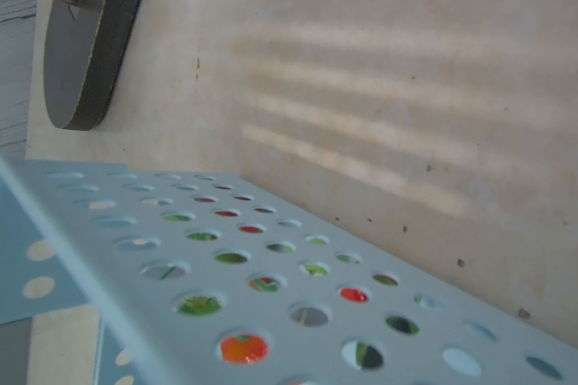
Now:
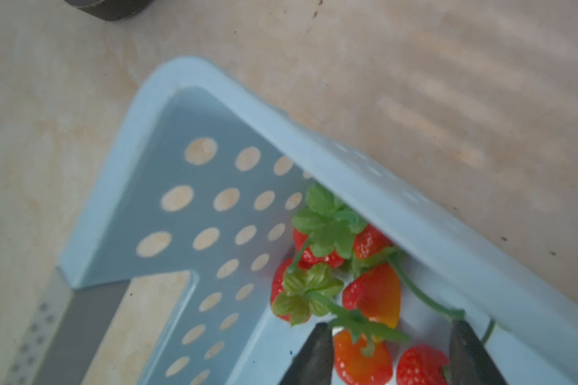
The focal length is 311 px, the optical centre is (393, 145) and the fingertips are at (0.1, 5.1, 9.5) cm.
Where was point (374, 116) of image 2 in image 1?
[243, 143]
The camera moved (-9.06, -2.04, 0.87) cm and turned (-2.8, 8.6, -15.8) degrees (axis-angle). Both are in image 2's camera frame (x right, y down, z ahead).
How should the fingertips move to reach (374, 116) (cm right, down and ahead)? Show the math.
Match in image 1: (243, 143)
Lens distortion: small
With the camera's turn undone = (243, 143) rotated by (2.8, -8.6, 15.8) degrees = (189, 76)
Shift in x = 189 - 374 = -185 px
Pixels from centre = 189 - 393 = -204 px
Depth = (focal length * move right - pixels from centre * move ahead) / shift = (311 * (-9.06) - (-204) * 0.87) / (-185) = (-2817.66 - (-177.48)) / (-185) = -2640.18 / (-185) = 14.3 cm
Right of the camera = (x - centre x) * depth / focal length = (374 - 393) * 14.3 / 311 = -0.9 cm
Down from the camera = (y - centre y) * depth / focal length = (116 - 145) * 14.3 / 311 = -1.3 cm
Offset = (right, down, depth) - fingertips = (-0.9, -1.3, 14.3) - (0.1, 5.1, 9.5) = (-1.0, -6.4, 4.8) cm
If I closed now, would that point be between the fingertips? no
